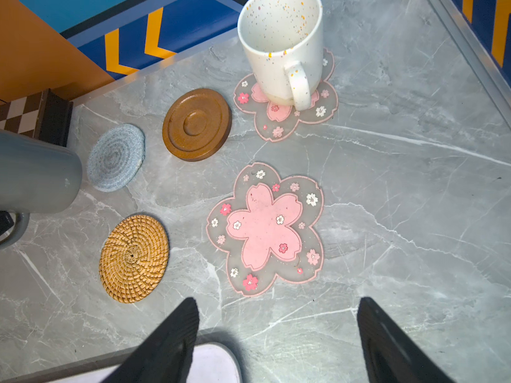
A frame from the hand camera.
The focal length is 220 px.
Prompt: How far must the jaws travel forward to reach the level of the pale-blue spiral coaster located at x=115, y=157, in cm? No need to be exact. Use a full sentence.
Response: The pale-blue spiral coaster located at x=115, y=157 lies ahead of the gripper tips, along the gripper axis, by 26 cm.

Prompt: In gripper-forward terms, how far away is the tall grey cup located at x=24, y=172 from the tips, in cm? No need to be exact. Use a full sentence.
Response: For the fingertips to be even with the tall grey cup located at x=24, y=172, the arm must advance 13 cm.

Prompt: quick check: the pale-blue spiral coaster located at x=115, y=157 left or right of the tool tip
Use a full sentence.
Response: For alignment with the pale-blue spiral coaster located at x=115, y=157, the direction of travel is left.

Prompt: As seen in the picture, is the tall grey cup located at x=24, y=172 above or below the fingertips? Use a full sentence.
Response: In the picture, the tall grey cup located at x=24, y=172 is above the fingertips.

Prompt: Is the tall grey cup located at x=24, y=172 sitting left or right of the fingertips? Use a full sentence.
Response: With the gripper as reference, the tall grey cup located at x=24, y=172 sits to the left.

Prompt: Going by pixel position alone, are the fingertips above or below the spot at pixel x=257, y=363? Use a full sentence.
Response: In the photo, the fingertips are above the spot at pixel x=257, y=363.

